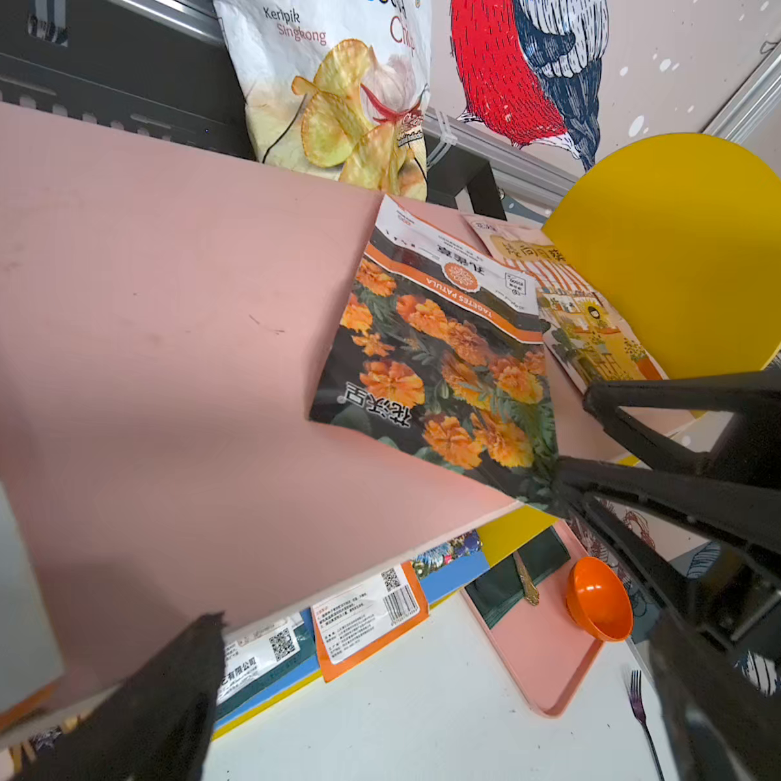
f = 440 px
With respect to the gripper tips, the lateral displacement of the bag at (330, 60) is 62mm left.
On the wrist cam picture, the bag at (330, 60) is away from where the fingers aim, vertically, by 128mm up.
The axial distance from the jaws to the bag at (330, 60) is 245mm.
